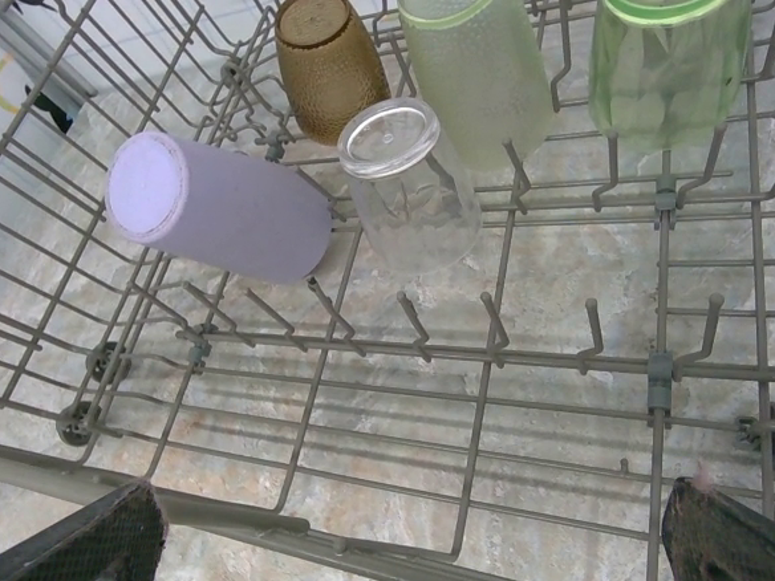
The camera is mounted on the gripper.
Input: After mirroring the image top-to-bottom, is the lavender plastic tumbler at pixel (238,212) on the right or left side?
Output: left
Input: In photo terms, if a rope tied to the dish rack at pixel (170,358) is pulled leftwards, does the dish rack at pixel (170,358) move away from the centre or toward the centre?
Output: away from the centre
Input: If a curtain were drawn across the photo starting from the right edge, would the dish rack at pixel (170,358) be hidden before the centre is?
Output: no
